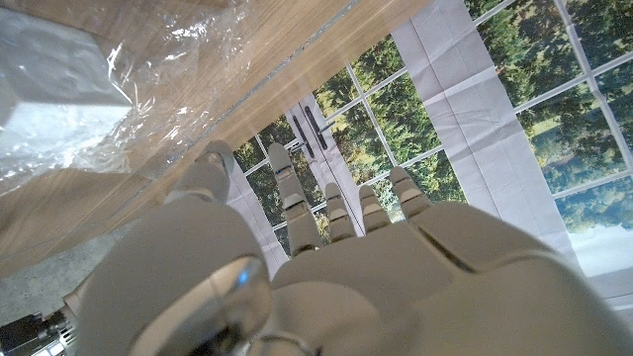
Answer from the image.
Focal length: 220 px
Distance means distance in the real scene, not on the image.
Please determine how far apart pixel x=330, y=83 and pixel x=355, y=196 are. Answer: approx. 29.4 cm
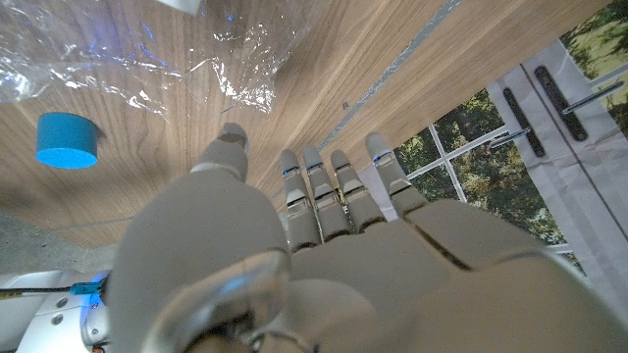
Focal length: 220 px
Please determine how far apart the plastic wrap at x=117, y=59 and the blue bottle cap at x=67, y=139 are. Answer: approx. 9.0 cm
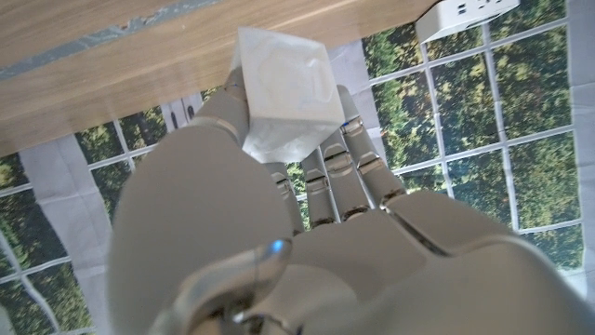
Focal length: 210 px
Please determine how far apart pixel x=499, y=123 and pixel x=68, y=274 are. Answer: approx. 113.0 cm
